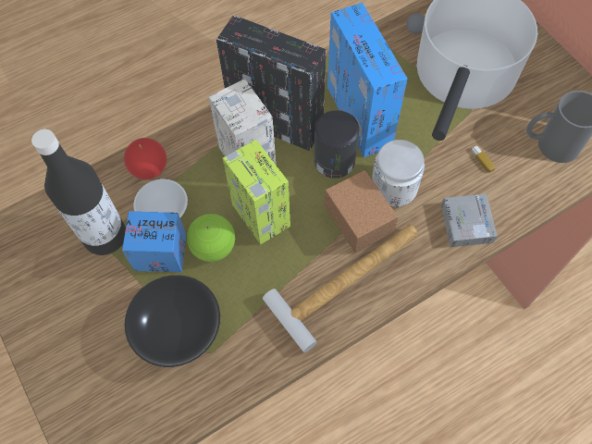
how much further is the box @ (468,220) than the bottle @ (80,197) from the cam
A: 0.082 meters
B: 0.159 meters
C: 0.307 meters
Answer:
B
So how far is the box @ (468,220) from the bottle @ (80,197)?
A: 0.409 meters
B: 0.268 meters
C: 0.951 meters
D: 0.623 meters
Answer:
D
What distance is there between the point at (100,286) and the point at (188,55)?
A: 6.769 meters
B: 3.222 meters
C: 1.534 meters
Answer:
C
the depth at the point at (107,231)?
A: 0.423 meters
B: 1.734 meters
C: 1.084 meters
D: 0.677 meters
Answer:
C
How much distance lies between the point at (192,426) and the point at (361,141), point to point?
A: 1.975 meters
B: 0.559 meters
C: 0.851 meters
D: 1.297 meters
Answer:
B
What's the spatial distance between the point at (228,224) and the point at (107,231)?
A: 0.091 meters
B: 0.194 meters
Answer:
B
Which would the camera see as farther away: the point at (361,141) or the point at (188,55)?
A: the point at (188,55)
B: the point at (361,141)
Answer:
A
